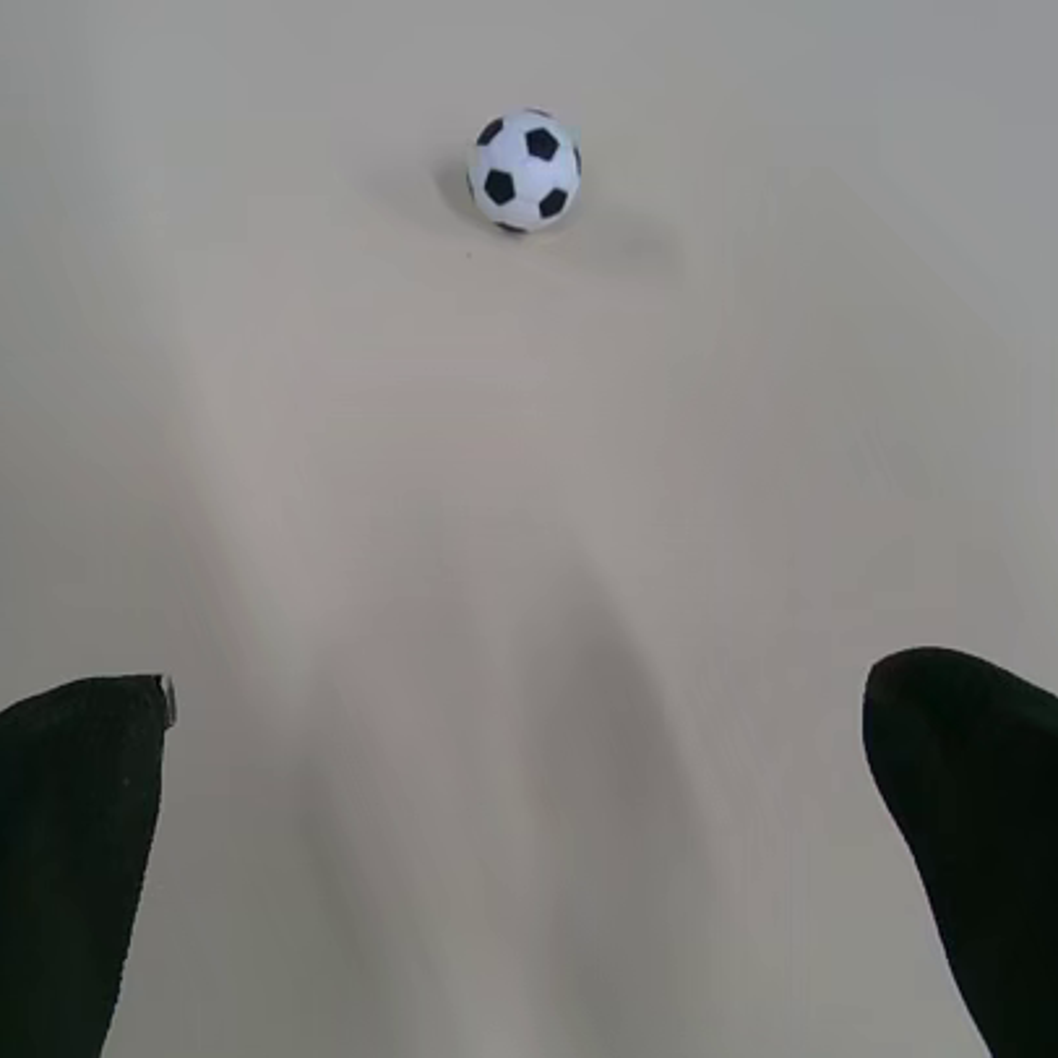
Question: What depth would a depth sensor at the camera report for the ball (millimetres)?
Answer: roughly 193 millimetres

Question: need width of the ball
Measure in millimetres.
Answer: roughly 21 millimetres

